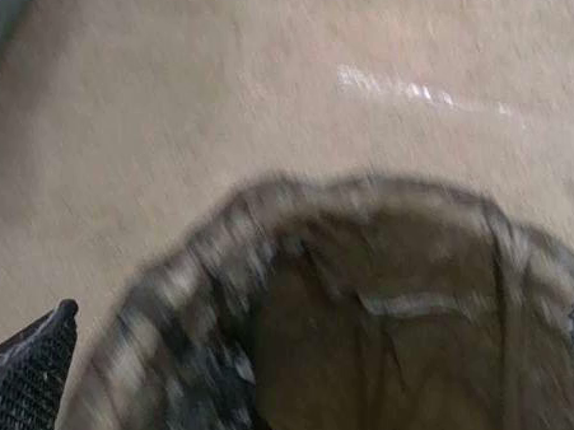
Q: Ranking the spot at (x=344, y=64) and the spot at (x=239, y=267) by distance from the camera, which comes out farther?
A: Of the pair the spot at (x=344, y=64) and the spot at (x=239, y=267), the one farther out is the spot at (x=344, y=64).
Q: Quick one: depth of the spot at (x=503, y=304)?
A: The spot at (x=503, y=304) has a depth from the camera of 29.5 centimetres.
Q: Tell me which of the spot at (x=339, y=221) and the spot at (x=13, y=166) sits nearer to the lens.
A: Comparing the spot at (x=339, y=221) and the spot at (x=13, y=166), the smaller distance from the camera belongs to the spot at (x=339, y=221).
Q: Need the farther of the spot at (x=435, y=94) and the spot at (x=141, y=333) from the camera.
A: Given the spot at (x=435, y=94) and the spot at (x=141, y=333), the farther one from the lens is the spot at (x=435, y=94).
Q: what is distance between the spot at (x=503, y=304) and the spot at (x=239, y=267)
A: From the spot at (x=503, y=304) to the spot at (x=239, y=267) it is 12.6 centimetres.
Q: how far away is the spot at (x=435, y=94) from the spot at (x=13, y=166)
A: The vector from the spot at (x=13, y=166) to the spot at (x=435, y=94) has a length of 48.5 centimetres.
